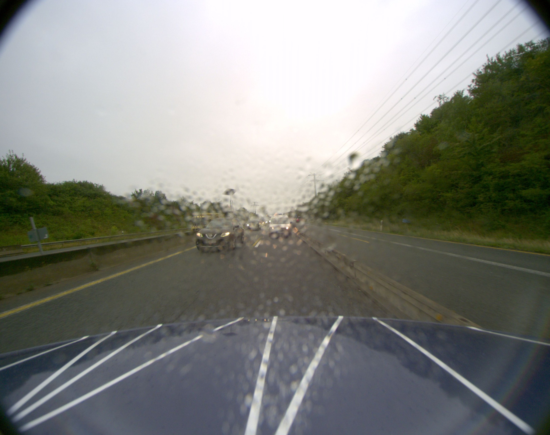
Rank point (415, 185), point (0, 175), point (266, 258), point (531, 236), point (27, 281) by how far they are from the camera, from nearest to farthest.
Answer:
point (27, 281)
point (266, 258)
point (531, 236)
point (415, 185)
point (0, 175)

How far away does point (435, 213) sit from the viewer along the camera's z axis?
627 inches

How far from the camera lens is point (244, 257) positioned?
857 centimetres

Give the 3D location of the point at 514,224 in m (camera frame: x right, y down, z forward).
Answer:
(12.67, 0.27, 10.27)

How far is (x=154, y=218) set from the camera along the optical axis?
46207mm

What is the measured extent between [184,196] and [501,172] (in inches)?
2914

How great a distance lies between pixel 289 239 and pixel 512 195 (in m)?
13.3

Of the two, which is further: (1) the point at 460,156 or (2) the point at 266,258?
(1) the point at 460,156

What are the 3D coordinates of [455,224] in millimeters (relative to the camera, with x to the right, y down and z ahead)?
(12516, 364, 13446)

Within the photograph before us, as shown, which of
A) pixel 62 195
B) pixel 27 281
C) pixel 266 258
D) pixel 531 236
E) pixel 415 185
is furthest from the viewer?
pixel 62 195

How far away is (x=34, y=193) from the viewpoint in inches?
978

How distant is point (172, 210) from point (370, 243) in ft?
198

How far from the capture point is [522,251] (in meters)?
7.51

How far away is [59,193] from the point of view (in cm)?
3278

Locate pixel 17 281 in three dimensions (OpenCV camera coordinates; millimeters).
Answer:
(-6048, 1449, 4513)

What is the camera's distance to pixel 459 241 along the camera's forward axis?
1017 cm

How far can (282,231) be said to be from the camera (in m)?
15.1

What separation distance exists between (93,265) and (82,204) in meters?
39.7

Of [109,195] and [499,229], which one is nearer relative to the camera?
[499,229]

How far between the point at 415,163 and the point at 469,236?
16.1m

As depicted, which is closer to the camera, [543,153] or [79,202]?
[543,153]

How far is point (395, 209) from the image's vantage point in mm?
20714

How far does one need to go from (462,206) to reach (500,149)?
7.72 meters
